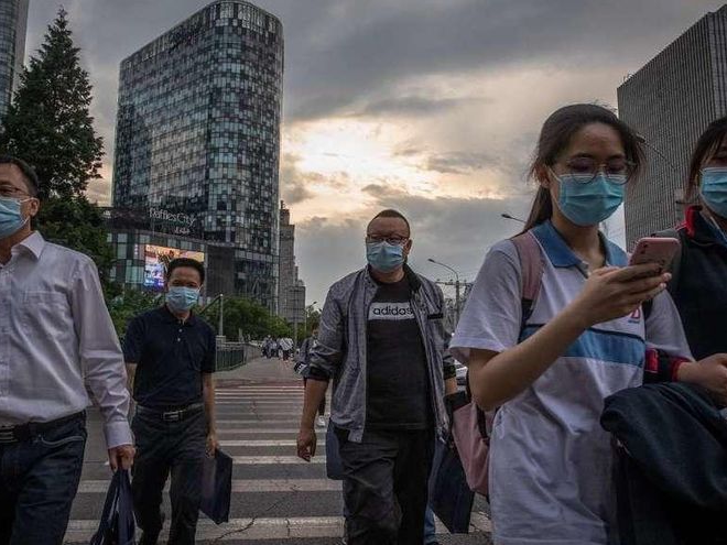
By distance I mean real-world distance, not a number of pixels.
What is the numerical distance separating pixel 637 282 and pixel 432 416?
2746 mm

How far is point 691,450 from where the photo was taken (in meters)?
1.52

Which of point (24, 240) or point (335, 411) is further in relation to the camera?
point (335, 411)

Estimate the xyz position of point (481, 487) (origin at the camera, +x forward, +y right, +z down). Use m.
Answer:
(2.12, 0.37, 0.68)

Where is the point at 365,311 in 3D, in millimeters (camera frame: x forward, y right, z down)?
(4219, 10, 244)

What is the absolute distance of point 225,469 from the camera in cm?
505

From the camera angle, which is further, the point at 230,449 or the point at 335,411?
the point at 230,449

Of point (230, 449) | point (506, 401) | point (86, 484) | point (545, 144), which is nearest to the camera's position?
point (506, 401)

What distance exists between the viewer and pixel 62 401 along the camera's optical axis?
2.88 m

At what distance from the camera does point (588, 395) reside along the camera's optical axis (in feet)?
5.71

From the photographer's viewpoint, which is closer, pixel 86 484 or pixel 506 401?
pixel 506 401

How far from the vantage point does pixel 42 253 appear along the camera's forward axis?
10.1 feet

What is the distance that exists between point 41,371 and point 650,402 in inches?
95.8

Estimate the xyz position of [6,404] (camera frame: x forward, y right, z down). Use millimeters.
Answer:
(2740, -1478, 547)

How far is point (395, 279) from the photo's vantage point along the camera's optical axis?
4476 millimetres

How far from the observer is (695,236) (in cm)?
231

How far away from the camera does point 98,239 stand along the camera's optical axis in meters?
22.9

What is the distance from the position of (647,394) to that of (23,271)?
265 centimetres

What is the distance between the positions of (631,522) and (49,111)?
25312 mm

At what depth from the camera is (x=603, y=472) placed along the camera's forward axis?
1715 millimetres

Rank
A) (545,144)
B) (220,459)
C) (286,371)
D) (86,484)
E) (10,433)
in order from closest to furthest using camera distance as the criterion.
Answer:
(545,144) < (10,433) < (220,459) < (86,484) < (286,371)

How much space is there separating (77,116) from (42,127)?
1.52 m

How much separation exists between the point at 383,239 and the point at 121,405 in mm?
2105
